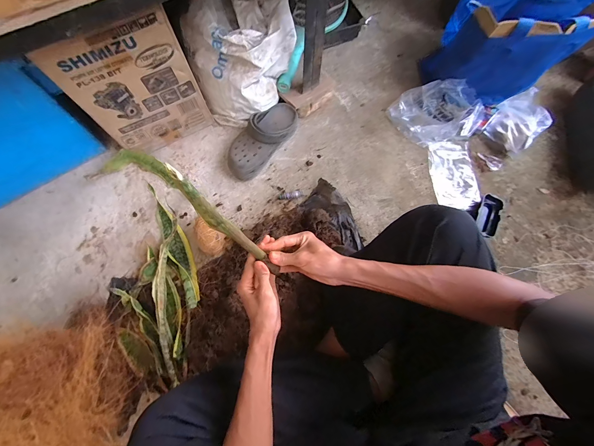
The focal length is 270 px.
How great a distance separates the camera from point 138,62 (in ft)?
1.727

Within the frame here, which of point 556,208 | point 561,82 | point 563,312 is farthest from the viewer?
point 561,82

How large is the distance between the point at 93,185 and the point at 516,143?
3.650ft

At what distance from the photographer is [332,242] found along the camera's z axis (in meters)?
0.615

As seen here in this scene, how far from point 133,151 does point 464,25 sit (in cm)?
93.0

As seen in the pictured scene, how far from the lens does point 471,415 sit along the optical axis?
0.442 meters

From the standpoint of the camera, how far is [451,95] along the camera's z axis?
74.0cm

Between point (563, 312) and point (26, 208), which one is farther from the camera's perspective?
point (26, 208)

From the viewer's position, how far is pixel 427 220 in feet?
1.491

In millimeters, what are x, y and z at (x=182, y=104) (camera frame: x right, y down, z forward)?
(-279, -287, 660)

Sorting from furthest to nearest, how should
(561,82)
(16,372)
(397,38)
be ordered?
1. (397,38)
2. (561,82)
3. (16,372)

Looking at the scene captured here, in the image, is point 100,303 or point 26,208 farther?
point 26,208

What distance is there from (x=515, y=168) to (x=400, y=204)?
32.3cm

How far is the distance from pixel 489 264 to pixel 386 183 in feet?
1.130

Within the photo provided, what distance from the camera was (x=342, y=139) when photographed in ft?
2.544

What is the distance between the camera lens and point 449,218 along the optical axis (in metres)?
0.442

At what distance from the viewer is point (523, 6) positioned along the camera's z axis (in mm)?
696

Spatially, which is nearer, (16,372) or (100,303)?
(16,372)

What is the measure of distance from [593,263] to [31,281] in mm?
1339

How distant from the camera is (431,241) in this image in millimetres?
448

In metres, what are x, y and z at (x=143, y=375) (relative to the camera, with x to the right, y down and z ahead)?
(-0.325, 0.322, 0.575)

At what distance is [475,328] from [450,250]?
5.83 inches

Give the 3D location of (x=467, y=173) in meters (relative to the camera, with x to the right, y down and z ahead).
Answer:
(0.452, -0.130, 0.723)
